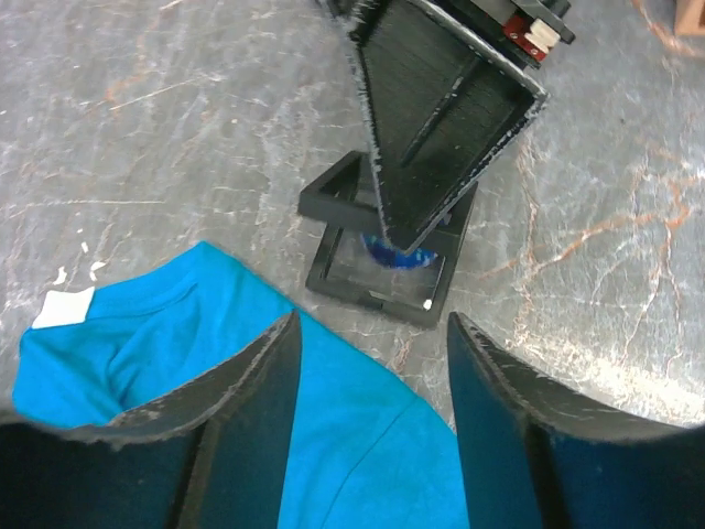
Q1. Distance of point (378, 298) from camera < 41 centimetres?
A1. yes

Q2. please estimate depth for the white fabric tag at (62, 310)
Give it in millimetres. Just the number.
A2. 262

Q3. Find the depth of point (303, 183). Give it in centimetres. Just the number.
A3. 28.0

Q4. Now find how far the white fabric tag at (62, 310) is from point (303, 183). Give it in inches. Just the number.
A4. 5.8

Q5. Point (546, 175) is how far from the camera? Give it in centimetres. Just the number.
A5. 24.6

